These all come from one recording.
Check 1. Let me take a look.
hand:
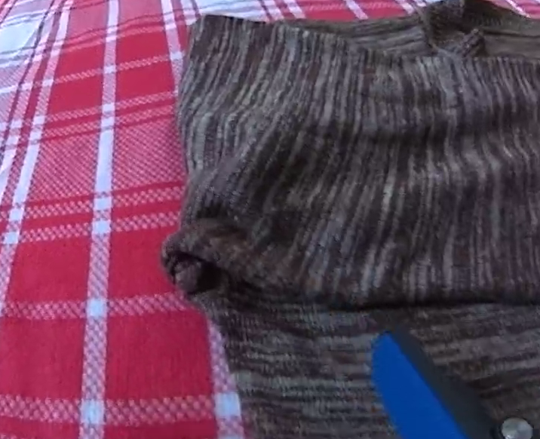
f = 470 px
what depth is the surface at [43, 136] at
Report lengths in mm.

About 219 mm.

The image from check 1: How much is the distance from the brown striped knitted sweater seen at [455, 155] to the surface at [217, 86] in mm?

Straight line: 112 mm.

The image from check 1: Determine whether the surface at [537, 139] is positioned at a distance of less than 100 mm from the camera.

nope

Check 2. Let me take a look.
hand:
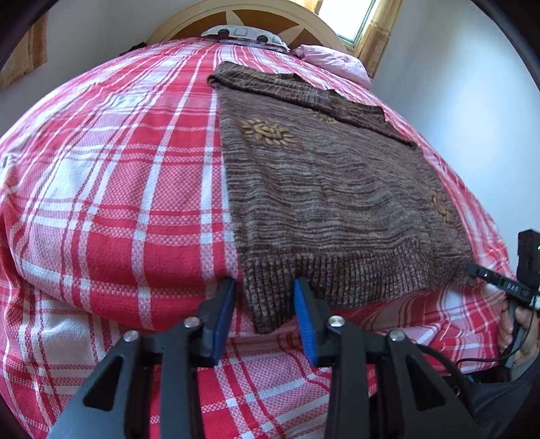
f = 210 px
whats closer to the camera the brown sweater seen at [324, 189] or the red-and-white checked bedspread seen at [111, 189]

The red-and-white checked bedspread, I think.

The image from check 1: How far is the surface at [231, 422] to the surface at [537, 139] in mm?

178 mm or so.

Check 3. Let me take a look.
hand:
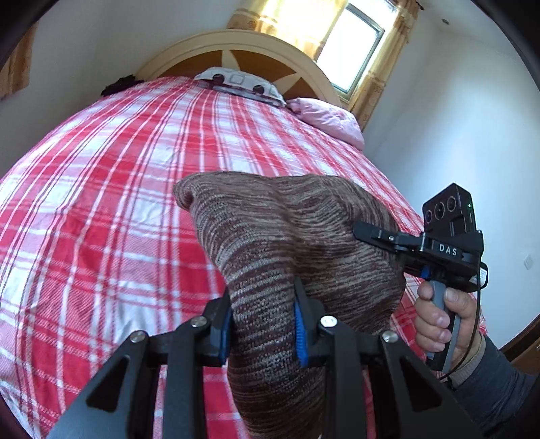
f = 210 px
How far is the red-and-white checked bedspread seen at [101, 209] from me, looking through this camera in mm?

About 210 mm.

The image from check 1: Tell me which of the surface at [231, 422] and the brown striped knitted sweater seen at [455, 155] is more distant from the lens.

The brown striped knitted sweater seen at [455, 155] sits farther back.

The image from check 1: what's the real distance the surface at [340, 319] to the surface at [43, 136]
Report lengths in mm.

176 mm

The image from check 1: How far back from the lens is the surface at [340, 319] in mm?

145 mm or so.

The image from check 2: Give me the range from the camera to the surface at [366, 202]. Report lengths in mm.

Maybe 171 mm.

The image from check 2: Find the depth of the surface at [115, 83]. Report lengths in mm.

I'd say 243 mm.

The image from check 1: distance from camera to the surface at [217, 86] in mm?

Its depth is about 208 mm.

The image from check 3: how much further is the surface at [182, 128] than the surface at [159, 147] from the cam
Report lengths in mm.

The surface at [182, 128] is 106 mm farther back.

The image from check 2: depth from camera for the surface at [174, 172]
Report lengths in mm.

It's roughly 138 mm from the lens.

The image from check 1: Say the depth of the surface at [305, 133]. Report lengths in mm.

Roughly 175 mm from the viewpoint.

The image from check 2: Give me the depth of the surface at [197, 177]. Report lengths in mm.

About 141 mm from the camera.

